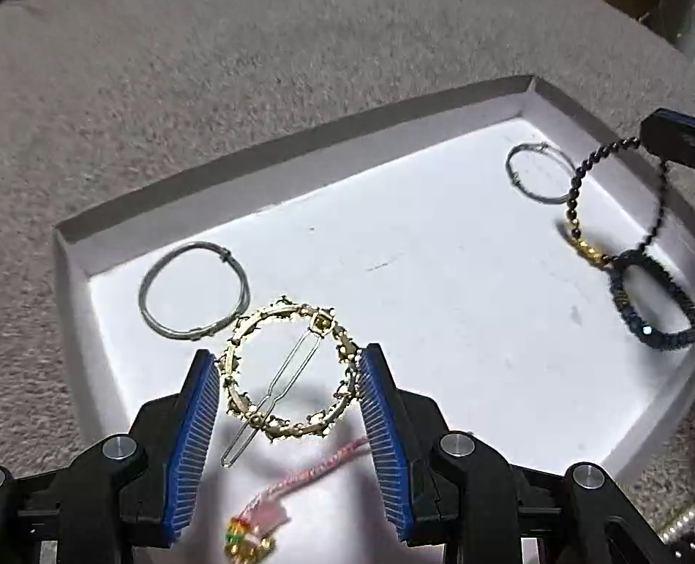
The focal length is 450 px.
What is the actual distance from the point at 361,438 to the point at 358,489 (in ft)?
0.062

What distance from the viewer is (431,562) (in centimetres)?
13.1

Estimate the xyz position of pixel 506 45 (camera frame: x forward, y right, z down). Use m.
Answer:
(0.353, 0.151, -0.210)

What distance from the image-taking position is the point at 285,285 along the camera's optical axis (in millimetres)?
190

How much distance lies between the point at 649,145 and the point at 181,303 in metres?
0.219

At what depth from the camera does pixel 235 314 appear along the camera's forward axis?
0.178 m

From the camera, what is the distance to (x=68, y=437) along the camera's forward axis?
143 millimetres

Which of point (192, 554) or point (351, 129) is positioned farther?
point (351, 129)

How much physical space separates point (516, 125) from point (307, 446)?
236 millimetres

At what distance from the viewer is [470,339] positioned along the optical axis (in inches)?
7.26

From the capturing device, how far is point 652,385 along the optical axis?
6.95 inches

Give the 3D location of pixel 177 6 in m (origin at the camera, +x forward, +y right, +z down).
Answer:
(0.350, -0.156, -0.262)

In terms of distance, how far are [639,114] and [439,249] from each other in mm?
273

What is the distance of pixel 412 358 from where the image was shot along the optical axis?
178mm

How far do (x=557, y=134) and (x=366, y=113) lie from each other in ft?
0.467

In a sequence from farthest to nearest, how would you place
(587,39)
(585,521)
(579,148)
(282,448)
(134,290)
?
(587,39), (579,148), (134,290), (282,448), (585,521)

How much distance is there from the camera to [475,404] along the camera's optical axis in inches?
6.62

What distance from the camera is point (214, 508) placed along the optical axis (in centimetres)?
13.5

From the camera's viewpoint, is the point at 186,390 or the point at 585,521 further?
the point at 186,390

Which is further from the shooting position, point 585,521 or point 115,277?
point 115,277

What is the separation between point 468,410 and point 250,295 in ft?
0.329

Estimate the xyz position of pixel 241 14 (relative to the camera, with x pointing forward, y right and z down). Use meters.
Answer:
(0.341, -0.088, -0.237)

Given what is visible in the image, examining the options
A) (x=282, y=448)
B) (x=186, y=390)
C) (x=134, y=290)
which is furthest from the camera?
(x=134, y=290)
